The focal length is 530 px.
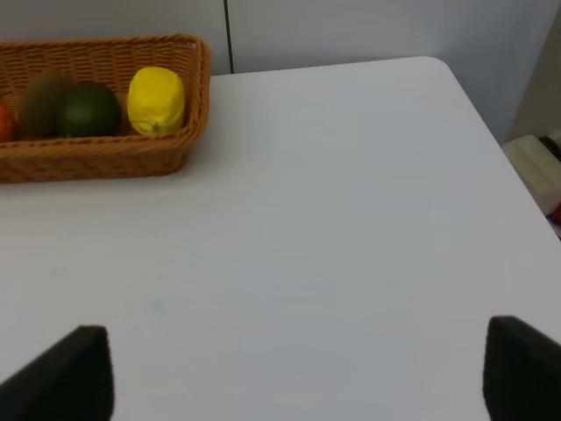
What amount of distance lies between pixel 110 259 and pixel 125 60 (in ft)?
0.84

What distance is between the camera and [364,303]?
449 mm

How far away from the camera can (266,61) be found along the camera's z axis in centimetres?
73.1

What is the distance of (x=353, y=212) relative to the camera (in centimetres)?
52.0

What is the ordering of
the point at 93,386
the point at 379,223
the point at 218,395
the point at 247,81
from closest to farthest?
1. the point at 93,386
2. the point at 218,395
3. the point at 379,223
4. the point at 247,81

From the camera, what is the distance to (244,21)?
68.3 cm

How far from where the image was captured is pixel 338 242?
19.42 inches

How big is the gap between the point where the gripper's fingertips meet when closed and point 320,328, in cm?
31.9

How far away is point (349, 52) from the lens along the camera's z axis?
28.75 inches

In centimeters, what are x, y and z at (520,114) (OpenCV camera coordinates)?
(37.5, -15.3, 85.1)

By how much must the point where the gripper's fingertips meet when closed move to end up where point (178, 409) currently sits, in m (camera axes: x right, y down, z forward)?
(-0.077, 0.112, 0.266)

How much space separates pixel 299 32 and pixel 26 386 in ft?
2.20

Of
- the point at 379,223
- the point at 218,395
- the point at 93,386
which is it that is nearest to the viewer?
the point at 93,386

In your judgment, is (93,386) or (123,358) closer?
(93,386)

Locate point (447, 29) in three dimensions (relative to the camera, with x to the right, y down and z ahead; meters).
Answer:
(0.219, -0.242, 0.717)

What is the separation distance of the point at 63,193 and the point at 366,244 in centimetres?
30.0

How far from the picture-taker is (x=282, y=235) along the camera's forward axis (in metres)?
0.50

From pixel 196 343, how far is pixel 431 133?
35.7 centimetres

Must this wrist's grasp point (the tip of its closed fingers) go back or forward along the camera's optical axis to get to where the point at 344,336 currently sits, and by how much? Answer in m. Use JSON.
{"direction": "forward", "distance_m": 0.307}

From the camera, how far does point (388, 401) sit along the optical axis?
39.5 centimetres

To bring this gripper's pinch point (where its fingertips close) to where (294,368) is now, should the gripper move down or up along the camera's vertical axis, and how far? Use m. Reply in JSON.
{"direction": "down", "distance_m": 0.090}

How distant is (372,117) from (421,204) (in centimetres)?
14.6

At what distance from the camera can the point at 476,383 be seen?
1.332 feet

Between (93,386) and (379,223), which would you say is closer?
(93,386)

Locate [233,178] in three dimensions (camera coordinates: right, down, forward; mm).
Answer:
(-50, -34, 550)

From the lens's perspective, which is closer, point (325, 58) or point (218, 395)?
point (218, 395)

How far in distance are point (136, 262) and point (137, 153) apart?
0.10 meters
